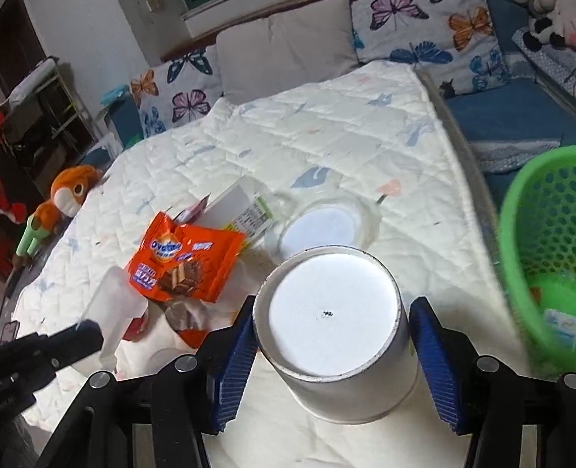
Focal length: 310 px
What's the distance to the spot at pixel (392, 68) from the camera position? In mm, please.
Roughly 508 mm.

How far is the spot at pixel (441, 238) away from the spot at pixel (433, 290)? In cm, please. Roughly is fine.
Roughly 5 cm.

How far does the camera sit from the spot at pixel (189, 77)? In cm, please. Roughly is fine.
Roughly 119 cm.

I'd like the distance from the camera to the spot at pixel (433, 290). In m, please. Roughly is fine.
Roughly 0.21 m.

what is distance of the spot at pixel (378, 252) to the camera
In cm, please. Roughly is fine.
Roughly 25 cm.

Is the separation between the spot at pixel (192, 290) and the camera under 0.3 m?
Yes.

